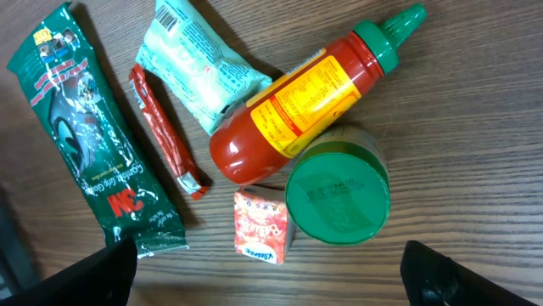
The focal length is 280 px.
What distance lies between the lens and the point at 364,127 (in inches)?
9.18

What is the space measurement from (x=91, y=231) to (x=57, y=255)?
11.5cm

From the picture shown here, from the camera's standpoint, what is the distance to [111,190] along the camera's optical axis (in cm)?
33.5

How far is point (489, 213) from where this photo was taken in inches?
8.70

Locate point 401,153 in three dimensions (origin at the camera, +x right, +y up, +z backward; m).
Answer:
(0.111, -0.001, -0.229)

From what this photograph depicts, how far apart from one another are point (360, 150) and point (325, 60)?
65 millimetres

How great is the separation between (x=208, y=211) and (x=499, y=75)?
0.29 meters

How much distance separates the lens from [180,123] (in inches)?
11.55

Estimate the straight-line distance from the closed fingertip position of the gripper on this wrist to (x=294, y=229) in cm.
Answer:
19.7

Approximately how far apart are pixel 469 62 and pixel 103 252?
0.798ft

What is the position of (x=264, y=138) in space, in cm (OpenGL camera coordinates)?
(-0.3, 1.0, -20.2)

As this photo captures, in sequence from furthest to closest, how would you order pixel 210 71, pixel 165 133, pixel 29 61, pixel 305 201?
pixel 29 61
pixel 165 133
pixel 210 71
pixel 305 201

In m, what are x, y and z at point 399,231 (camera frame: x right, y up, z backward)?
(0.119, -0.072, -0.250)

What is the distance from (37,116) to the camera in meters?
0.34

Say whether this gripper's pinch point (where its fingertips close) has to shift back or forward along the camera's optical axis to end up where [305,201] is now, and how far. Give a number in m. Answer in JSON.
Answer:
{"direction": "forward", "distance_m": 0.084}

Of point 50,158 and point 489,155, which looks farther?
point 50,158

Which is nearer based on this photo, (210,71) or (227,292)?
(210,71)

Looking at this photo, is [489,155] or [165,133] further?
[165,133]

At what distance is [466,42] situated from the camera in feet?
0.63

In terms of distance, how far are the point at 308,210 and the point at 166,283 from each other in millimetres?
299

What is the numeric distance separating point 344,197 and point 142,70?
0.23 metres

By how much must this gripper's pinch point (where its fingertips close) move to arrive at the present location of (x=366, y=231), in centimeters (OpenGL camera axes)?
(6.1, -1.5, -7.6)

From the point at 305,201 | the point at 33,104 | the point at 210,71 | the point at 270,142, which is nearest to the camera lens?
the point at 305,201

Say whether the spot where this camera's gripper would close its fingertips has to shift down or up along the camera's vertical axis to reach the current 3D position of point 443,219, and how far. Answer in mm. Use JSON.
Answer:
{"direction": "down", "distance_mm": 23}

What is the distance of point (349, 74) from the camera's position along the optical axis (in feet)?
0.60

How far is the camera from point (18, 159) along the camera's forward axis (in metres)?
0.41

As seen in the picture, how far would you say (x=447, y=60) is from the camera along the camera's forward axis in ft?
0.65
